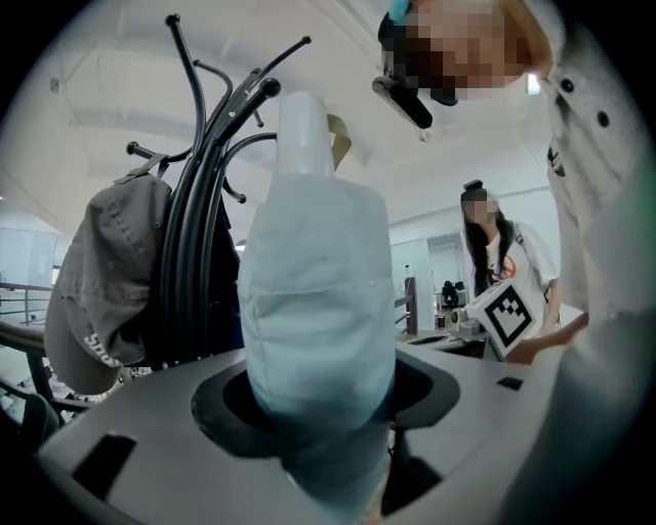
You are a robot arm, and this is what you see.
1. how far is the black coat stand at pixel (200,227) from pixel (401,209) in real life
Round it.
2.64 m
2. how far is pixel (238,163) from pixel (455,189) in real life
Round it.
3.93 m
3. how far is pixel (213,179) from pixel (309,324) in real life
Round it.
0.22 m
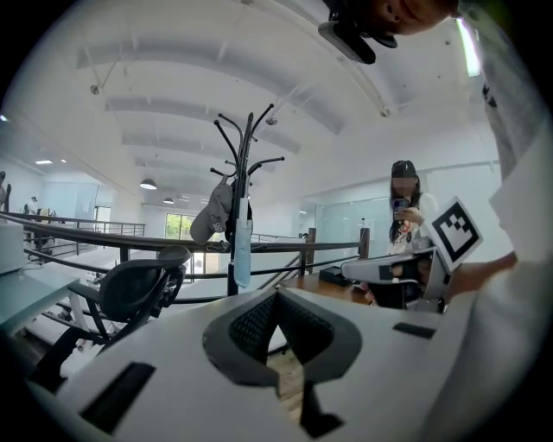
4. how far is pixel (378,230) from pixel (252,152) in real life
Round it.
4.52 m
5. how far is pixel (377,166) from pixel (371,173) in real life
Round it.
0.18 m
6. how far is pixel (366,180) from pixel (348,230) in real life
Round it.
2.06 m
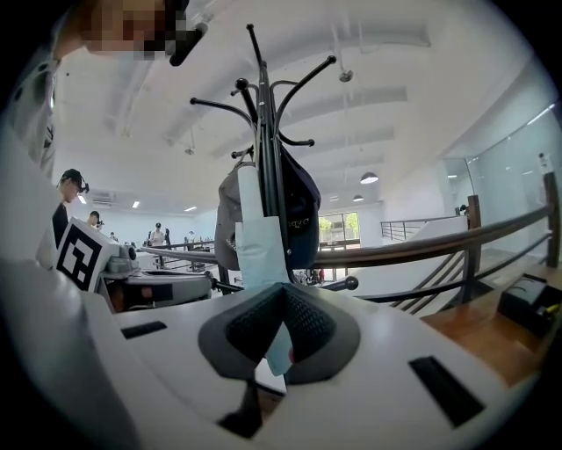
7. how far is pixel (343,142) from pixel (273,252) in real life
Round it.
4.47 m
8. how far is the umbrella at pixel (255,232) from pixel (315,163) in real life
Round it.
4.94 m
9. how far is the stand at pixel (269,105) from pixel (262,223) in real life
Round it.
0.31 m
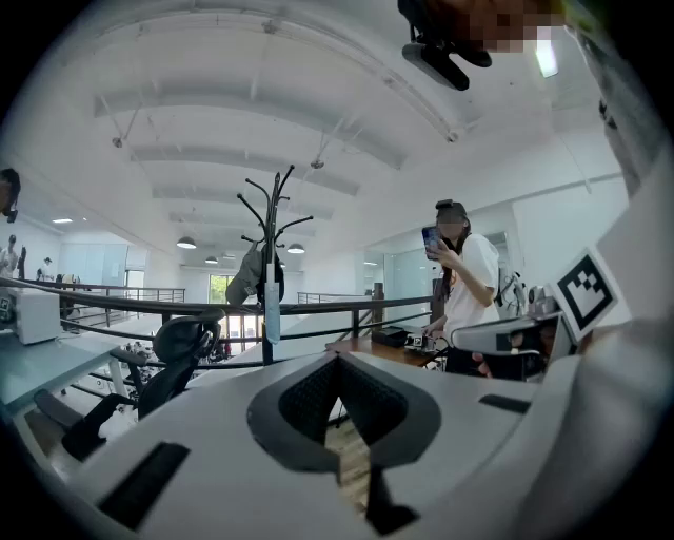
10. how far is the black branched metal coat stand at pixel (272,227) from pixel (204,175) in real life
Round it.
4.09 m
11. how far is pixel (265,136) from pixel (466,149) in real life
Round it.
3.38 m
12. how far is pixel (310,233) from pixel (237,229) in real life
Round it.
2.60 m
